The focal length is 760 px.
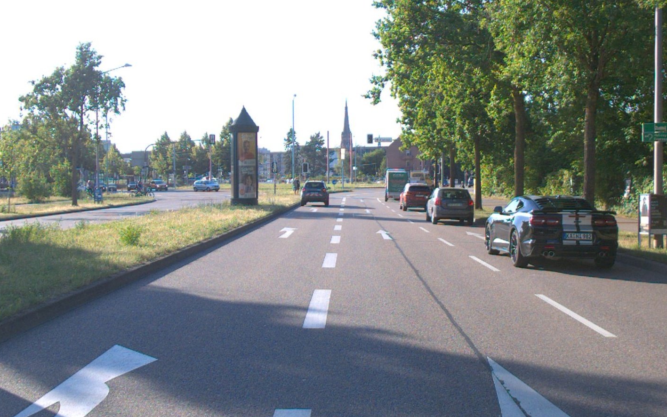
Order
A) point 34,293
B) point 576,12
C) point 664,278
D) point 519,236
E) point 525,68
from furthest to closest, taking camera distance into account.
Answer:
1. point 525,68
2. point 576,12
3. point 519,236
4. point 664,278
5. point 34,293

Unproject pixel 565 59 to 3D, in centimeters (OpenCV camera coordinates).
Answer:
(643, -395, 2099)

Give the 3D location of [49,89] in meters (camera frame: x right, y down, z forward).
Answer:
(-18.70, -7.44, 49.70)

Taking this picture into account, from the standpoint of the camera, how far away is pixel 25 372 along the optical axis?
6209 millimetres

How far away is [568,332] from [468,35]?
74.7ft

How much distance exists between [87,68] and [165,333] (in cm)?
4852

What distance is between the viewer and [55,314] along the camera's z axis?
860cm

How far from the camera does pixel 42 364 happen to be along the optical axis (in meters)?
6.57

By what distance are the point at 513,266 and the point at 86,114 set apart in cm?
4525

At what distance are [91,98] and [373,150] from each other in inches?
1266

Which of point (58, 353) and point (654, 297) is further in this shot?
point (654, 297)

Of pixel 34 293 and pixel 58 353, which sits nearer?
pixel 58 353

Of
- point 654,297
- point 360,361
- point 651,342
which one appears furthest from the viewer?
point 654,297

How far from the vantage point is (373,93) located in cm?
3512

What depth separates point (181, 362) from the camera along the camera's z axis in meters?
6.67

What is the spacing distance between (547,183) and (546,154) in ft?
9.94

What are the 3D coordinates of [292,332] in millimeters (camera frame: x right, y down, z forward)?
(-426, 1227, 7980)

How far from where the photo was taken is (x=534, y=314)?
933cm

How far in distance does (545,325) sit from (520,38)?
55.8 ft

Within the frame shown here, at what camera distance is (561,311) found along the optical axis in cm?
942

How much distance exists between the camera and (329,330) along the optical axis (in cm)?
808

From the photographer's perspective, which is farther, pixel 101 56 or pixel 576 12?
pixel 101 56

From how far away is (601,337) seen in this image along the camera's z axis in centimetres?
786
